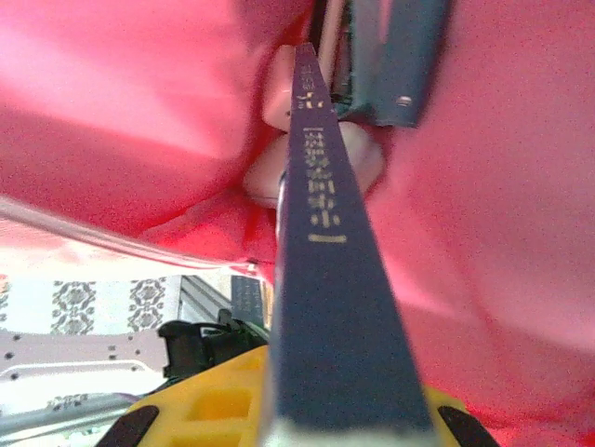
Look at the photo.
Operator: From the camera's viewpoint, is the surface at (178, 110) closer in than the surface at (278, 133)?
Robot: yes
Operator: From the camera's viewpoint, is the surface at (20, 294) closer in than the surface at (132, 310)?
Robot: yes
Operator: From the camera's viewpoint, is the surface at (67, 411) closer in than the surface at (159, 175)?
Robot: no
